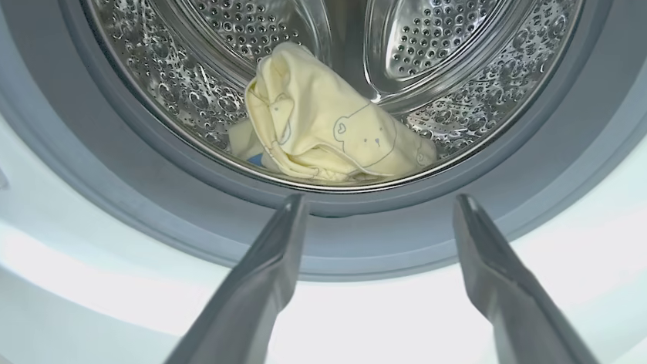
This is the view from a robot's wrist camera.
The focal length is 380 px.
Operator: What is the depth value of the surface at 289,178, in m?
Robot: 0.336
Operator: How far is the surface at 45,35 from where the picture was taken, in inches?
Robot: 7.3
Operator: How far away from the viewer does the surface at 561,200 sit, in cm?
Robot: 20.9
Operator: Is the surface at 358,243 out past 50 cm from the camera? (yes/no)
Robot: no
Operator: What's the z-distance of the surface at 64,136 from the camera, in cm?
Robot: 20.6
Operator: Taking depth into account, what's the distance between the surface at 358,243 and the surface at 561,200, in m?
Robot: 0.137
